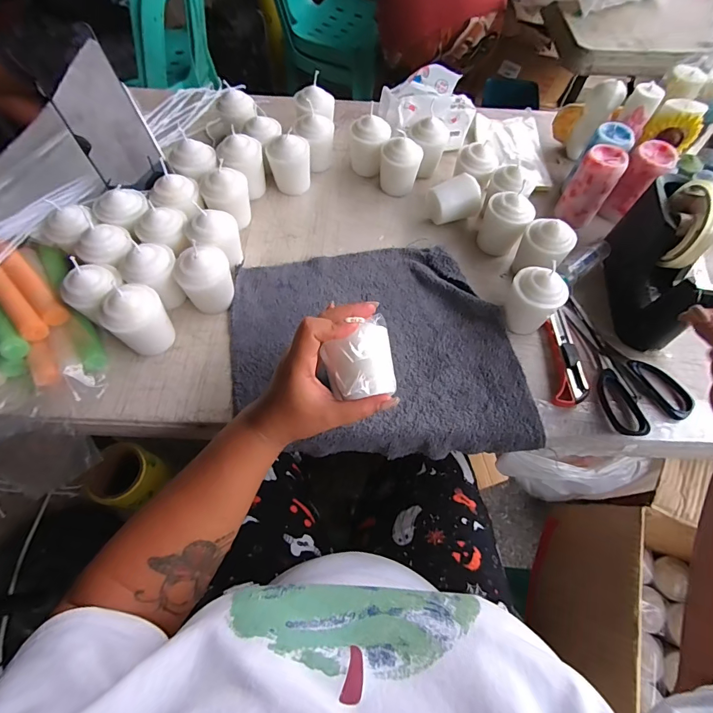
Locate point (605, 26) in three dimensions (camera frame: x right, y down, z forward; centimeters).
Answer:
(54.2, -71.9, 84.1)

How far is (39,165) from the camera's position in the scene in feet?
1.64

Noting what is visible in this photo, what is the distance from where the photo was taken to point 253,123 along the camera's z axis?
53.0 centimetres

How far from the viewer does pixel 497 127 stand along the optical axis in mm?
627

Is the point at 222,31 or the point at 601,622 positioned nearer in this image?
the point at 601,622

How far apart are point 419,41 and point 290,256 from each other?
0.90m

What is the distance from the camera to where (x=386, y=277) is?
49.0cm

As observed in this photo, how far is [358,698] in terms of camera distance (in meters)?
0.20

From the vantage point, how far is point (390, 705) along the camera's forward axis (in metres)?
0.20

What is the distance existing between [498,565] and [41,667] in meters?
0.44

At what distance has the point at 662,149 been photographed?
1.605 feet

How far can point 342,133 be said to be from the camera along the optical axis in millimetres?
629

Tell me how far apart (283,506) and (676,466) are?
0.51 metres

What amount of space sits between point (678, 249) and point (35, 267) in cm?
72.2

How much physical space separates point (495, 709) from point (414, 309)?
360mm

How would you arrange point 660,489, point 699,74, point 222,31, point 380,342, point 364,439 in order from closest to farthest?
point 380,342 < point 364,439 < point 660,489 < point 699,74 < point 222,31

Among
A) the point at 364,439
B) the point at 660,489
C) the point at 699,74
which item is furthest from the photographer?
the point at 699,74

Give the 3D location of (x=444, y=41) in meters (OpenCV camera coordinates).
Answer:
(0.230, -0.822, 1.008)

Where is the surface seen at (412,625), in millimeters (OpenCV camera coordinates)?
(35, 168, 241)

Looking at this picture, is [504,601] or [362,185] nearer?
[504,601]

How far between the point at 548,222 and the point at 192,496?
1.537ft

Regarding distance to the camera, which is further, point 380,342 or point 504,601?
point 504,601

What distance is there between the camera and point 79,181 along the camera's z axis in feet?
1.57
